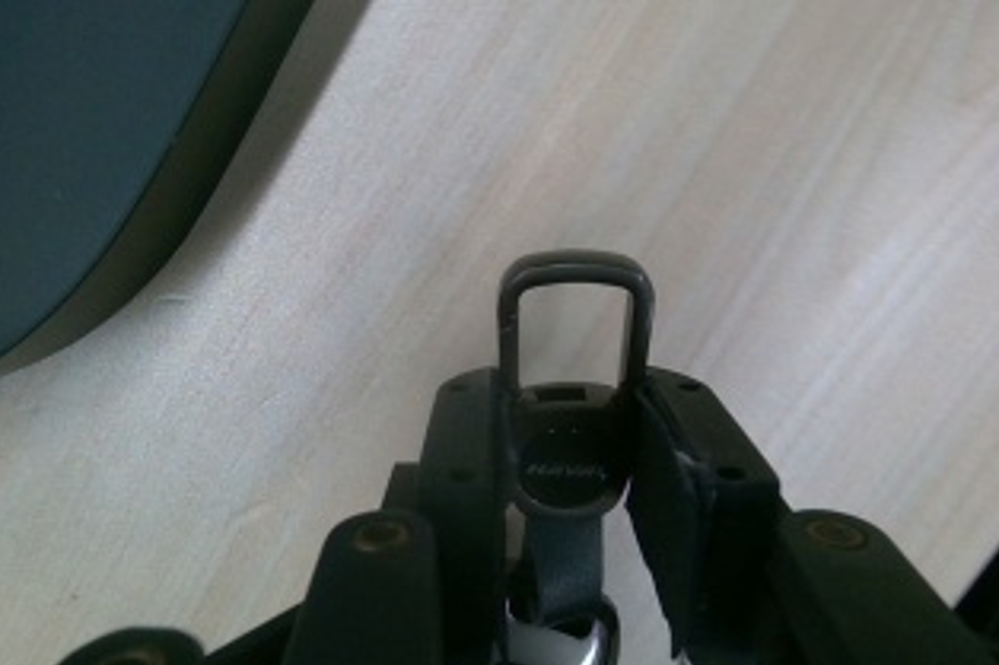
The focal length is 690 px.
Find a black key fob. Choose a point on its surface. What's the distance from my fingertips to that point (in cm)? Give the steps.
Where the fingertips would meet: at (561, 428), depth ≈ 11.4 cm
Black key fob: at (564, 421), depth ≈ 9.0 cm
Ahead = object depth - fingertip depth = 9.0 - 11.4 = -2.4 cm
Right of the fingertips ≈ -0.2 cm
Down from the fingertips ≈ -0.2 cm
Total distance = √(ahead² + right² + down²) = √((-2.4)² + (-0.2)² + (-0.2)²) = 2.4 cm
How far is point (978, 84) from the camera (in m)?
0.134
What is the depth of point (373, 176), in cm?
12.6
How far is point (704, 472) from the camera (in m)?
0.075
